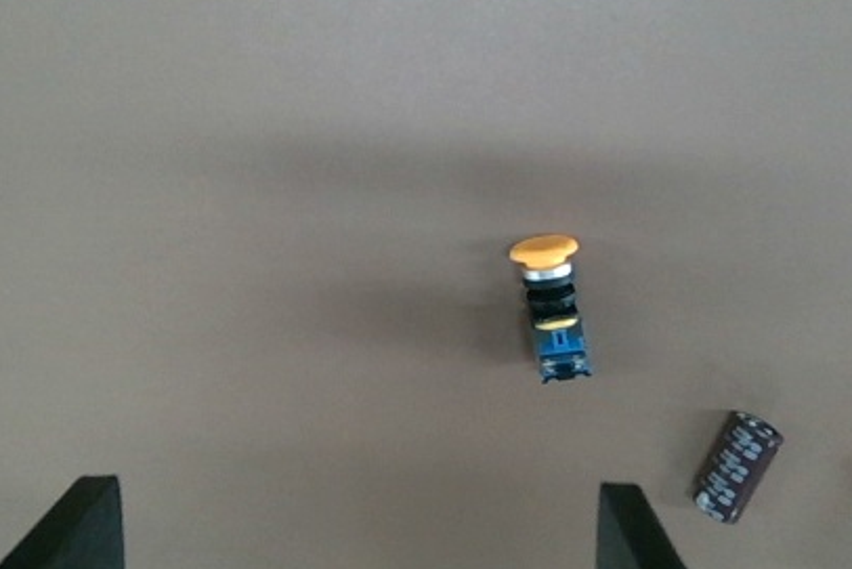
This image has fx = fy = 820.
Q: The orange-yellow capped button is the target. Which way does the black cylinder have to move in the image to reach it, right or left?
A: Left.
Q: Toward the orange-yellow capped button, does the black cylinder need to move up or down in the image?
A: Up.
